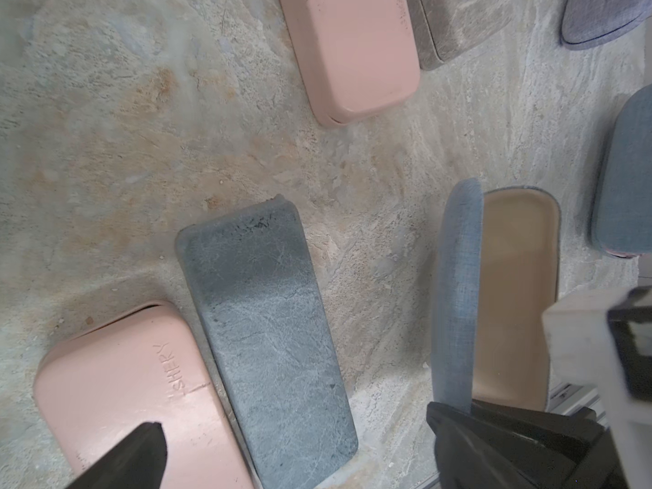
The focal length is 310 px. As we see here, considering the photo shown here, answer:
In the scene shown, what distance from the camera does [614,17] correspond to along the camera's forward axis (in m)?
0.275

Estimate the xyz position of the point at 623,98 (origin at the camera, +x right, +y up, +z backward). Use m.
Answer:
(0.330, 0.151, -0.379)

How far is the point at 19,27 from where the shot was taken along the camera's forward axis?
0.423ft

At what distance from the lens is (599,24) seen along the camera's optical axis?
28.2cm

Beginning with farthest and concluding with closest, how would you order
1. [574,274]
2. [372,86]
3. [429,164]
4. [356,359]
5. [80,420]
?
[574,274] > [429,164] > [356,359] > [372,86] > [80,420]

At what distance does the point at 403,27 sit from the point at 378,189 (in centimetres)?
9.1

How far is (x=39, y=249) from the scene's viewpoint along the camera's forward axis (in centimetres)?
13.5

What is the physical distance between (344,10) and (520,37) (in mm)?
202

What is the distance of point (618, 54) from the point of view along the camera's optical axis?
36.6cm

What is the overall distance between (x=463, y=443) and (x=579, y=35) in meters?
0.358

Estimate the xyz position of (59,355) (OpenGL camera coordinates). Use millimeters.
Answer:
(-119, -46, -124)

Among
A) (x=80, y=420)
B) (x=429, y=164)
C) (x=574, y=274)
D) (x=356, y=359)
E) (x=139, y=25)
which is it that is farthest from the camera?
(x=574, y=274)

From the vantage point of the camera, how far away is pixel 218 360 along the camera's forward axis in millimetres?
147

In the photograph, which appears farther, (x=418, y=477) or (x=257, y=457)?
(x=418, y=477)

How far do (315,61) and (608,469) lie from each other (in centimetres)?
23.1

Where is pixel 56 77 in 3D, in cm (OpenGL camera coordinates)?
(-12.6, 7.3, -13.6)

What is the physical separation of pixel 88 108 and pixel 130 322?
0.099 m

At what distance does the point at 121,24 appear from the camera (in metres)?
0.147

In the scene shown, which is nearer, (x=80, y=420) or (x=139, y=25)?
(x=80, y=420)

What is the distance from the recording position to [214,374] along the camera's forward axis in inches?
6.75

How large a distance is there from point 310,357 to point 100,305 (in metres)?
0.115

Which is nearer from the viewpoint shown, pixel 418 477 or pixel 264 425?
pixel 264 425

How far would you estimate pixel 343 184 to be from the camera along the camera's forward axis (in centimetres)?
21.3
